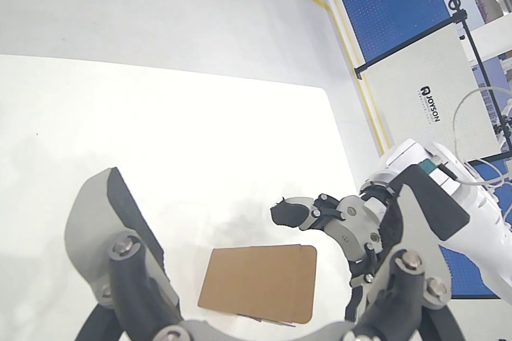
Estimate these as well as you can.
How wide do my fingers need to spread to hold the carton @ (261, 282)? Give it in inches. 3in
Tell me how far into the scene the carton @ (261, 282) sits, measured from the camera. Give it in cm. 28cm
